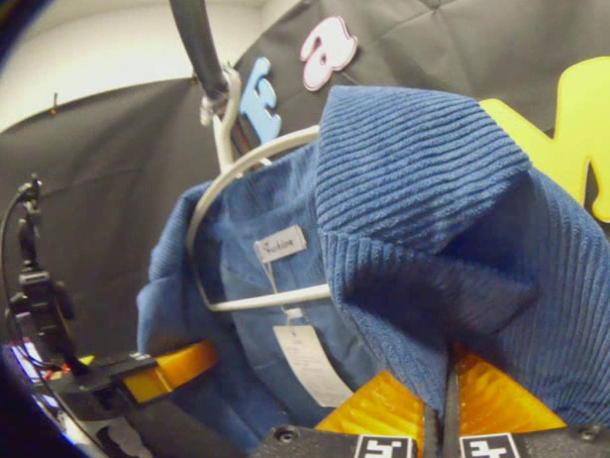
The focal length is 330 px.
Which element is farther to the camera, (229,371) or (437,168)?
(229,371)

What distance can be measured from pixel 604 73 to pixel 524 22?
0.18 meters

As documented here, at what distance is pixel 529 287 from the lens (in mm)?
84

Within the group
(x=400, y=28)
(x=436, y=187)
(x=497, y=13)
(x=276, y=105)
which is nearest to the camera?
(x=436, y=187)

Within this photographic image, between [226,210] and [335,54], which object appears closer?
[226,210]

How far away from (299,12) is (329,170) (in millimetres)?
839

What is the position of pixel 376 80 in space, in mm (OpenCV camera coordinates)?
(115, -324, 546)

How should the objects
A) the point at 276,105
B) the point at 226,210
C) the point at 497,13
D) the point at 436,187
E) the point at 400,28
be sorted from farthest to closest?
the point at 276,105 > the point at 400,28 > the point at 497,13 > the point at 226,210 > the point at 436,187

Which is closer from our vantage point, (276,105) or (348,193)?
(348,193)

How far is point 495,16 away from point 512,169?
0.55m

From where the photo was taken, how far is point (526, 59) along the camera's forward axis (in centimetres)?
34.8

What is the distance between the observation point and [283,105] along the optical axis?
2.369 ft

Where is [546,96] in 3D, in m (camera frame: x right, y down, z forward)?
(0.341, -0.238, 0.338)

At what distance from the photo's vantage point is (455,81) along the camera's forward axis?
17.40 inches

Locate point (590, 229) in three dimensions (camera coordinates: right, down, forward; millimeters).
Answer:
(88, 1, 70)

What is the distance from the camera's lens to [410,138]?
0.292ft

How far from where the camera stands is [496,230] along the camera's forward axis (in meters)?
0.09

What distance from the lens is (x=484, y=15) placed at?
380 mm

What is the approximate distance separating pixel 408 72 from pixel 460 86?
110 mm

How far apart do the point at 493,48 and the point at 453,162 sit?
0.51 metres

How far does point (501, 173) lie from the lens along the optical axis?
2.94 inches

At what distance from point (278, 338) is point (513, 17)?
613 millimetres

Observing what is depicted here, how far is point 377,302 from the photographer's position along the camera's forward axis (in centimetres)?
9.5
